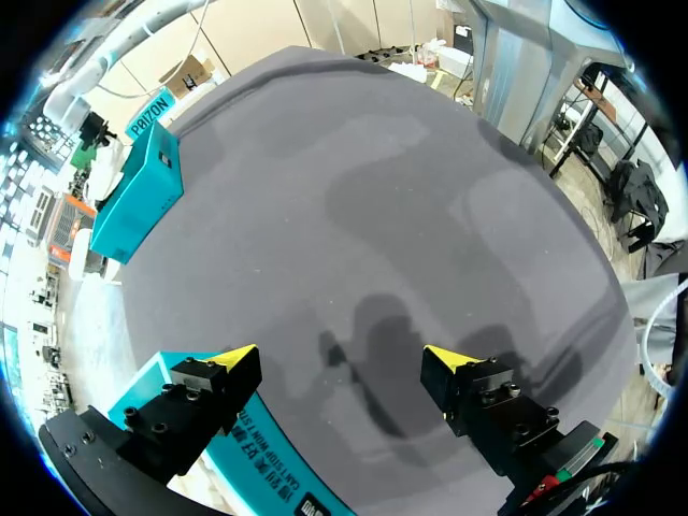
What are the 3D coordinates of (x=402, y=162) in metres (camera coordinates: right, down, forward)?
(0.100, -0.166, 0.343)

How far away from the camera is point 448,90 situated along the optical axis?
1.435 meters

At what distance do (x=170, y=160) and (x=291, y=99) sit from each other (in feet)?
1.218

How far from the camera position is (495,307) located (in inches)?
9.86

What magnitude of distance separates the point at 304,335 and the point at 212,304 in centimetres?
17.5

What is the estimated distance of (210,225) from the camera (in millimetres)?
387

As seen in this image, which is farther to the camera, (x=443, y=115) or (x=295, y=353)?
(x=443, y=115)

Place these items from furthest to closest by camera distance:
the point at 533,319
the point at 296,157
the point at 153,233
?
the point at 153,233
the point at 296,157
the point at 533,319

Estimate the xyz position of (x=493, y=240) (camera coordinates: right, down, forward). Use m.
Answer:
(0.220, -0.033, 0.277)

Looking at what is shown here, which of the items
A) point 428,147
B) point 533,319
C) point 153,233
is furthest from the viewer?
point 153,233

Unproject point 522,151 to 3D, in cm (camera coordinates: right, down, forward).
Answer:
(36.4, -22.6, 30.8)

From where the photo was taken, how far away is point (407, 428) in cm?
22.6

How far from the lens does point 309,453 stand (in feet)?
0.770

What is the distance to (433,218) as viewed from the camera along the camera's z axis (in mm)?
304

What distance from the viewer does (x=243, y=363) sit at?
0.293 feet

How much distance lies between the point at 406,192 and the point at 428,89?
13.25 inches

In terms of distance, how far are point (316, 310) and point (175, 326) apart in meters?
0.292

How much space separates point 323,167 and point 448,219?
0.226 meters

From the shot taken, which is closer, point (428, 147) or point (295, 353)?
point (295, 353)

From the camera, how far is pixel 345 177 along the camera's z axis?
0.354 m

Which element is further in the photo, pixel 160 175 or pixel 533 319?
pixel 160 175

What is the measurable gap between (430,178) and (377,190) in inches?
3.49

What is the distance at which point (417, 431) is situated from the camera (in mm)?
222
